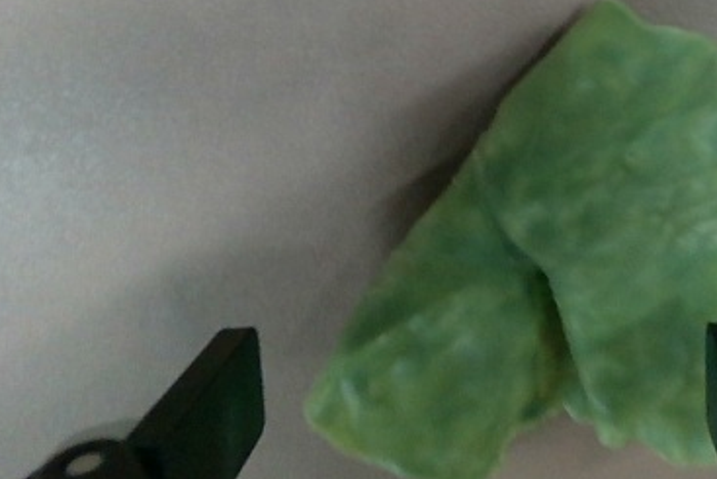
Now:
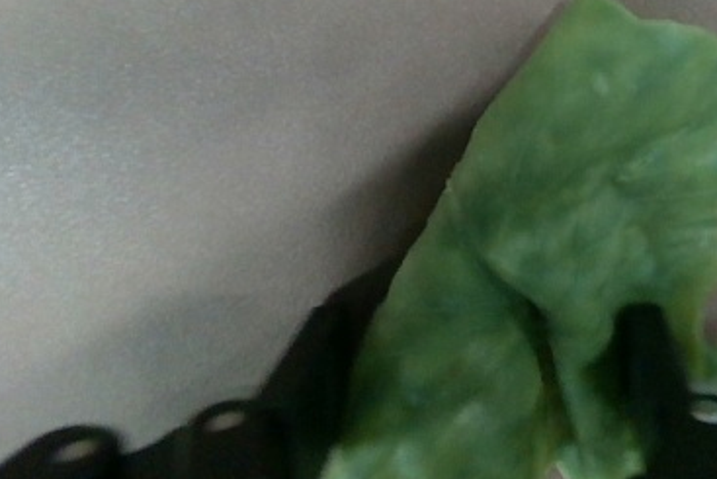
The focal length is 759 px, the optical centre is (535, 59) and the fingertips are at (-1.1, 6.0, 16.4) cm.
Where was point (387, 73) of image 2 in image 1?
[402, 55]
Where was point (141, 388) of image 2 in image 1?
[186, 326]
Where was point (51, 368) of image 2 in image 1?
[108, 308]
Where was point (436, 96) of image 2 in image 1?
[444, 74]
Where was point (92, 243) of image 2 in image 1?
[146, 200]
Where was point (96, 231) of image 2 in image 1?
[149, 190]
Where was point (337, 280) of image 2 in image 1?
[358, 232]
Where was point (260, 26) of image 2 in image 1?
[294, 13]
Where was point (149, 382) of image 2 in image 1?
[193, 321]
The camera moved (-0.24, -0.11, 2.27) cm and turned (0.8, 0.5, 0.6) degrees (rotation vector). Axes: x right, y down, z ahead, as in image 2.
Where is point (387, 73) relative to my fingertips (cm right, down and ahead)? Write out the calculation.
In image 1: (402, 55)
Lens distortion: small
Without the rotation = (402, 55) rotated by (-0.8, -0.5, -0.6) degrees = (395, 67)
Shift in x = 395 − 387 = 8 px, too small to triangulate
Depth by eye ≈ 14.6 cm
Right of the camera = (x − centre x) × depth / focal length = (387 − 535) × 14.6 / 759 = -2.8 cm
Down from the camera = (y − centre y) × depth / focal length = (73 − 59) × 14.6 / 759 = 0.3 cm
From the fingertips = (right, down, depth) − fingertips = (-2.8, 0.3, 14.6) − (-1.1, 6.0, 16.4) = (-1.7, -5.7, -1.8) cm
Between the fingers? no
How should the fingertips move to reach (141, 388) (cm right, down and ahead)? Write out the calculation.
In image 1: (186, 326)
Lens distortion: small
Without the rotation = (186, 326) rotated by (-0.8, -0.5, -0.6) degrees = (179, 343)
Shift in y = 343 − 388 = -45 px
Pixels from centre = 343 − 59 = 284 px
Depth = (focal length × move down − pixels from centre × move ahead) / shift = (759 × (-0.11) − 284 × 2.27) / (-45) = (-83.49 − 644.68) / (-45) = -728.17 / (-45) = 16.2 cm
Right of the camera = (x − centre x) × depth / focal length = (141 − 535) × 16.2 / 759 = -8.4 cm
Down from the camera = (y − centre y) × depth / focal length = (388 − 59) × 16.2 / 759 = 7.0 cm
From the fingertips = (right, down, depth) − fingertips = (-8.4, 7.0, 16.2) − (-1.1, 6.0, 16.4) = (-7.3, 1.0, -0.2) cm
Between the fingers? no
